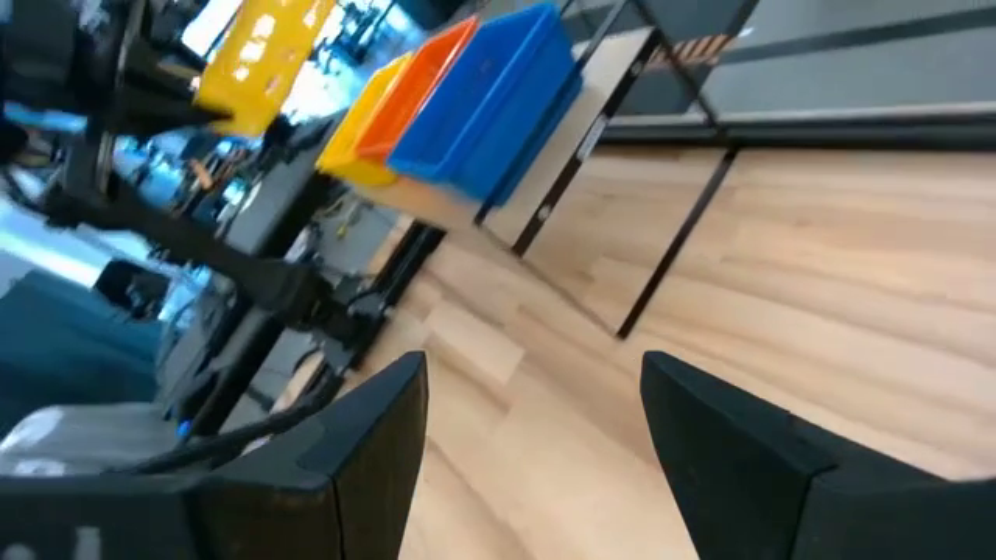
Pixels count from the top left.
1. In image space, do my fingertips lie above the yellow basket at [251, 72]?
no
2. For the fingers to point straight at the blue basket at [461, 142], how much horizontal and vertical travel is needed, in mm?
33 millimetres left, 24 millimetres up
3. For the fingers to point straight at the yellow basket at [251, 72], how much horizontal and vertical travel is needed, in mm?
216 millimetres left, 74 millimetres up
